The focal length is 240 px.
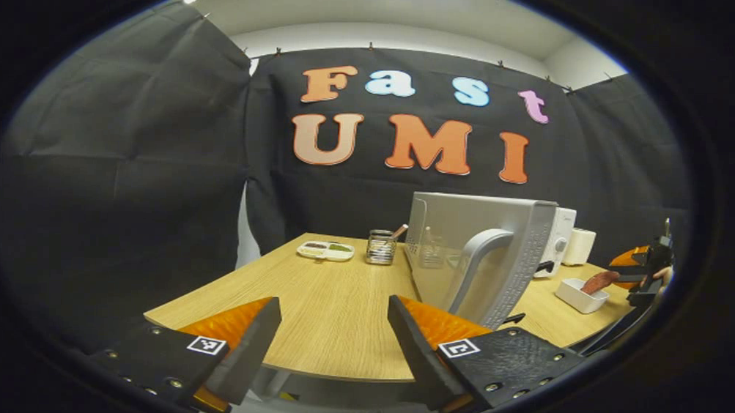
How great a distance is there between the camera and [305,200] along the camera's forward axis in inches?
40.87

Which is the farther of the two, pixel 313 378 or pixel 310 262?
pixel 310 262

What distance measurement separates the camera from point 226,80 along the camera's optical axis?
81.3 cm

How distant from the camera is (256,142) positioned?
39.23 inches

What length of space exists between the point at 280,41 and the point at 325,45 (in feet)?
0.968

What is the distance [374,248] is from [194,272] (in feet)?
2.514

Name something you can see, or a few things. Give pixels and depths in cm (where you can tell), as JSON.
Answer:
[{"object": "wooden table", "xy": [330, 307], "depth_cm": 36.9}, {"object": "microwave door", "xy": [478, 256]}]

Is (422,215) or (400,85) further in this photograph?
(400,85)

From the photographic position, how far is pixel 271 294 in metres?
0.372

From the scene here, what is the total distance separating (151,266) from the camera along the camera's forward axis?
0.531 metres

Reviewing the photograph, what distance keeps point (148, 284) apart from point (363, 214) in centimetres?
94.7

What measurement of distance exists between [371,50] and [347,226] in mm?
1020

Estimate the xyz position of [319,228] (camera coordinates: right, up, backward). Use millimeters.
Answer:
(-220, -115, -1066)

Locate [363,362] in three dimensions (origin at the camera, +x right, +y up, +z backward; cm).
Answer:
(0.5, -21.5, -22.8)

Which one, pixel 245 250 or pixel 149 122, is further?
pixel 245 250

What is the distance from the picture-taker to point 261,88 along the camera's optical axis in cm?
97.6

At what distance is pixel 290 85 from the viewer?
971mm

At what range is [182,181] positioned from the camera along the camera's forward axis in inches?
25.75
